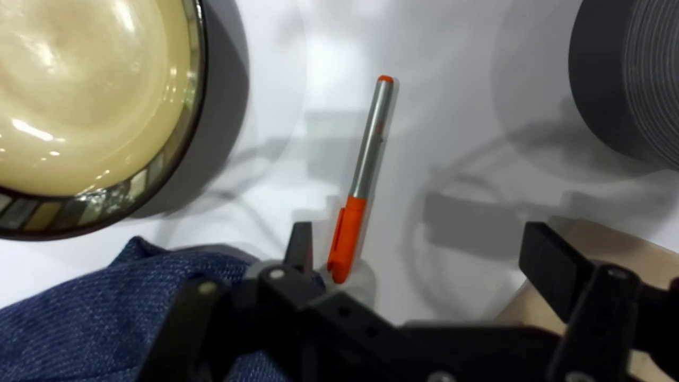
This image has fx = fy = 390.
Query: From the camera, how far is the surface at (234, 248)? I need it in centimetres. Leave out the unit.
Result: 27.1
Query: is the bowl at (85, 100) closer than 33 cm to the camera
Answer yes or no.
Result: yes
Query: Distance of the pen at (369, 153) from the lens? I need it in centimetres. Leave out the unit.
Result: 24.5
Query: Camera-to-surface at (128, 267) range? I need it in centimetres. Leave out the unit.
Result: 24.1
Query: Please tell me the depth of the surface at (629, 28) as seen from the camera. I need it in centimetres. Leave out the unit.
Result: 19.3
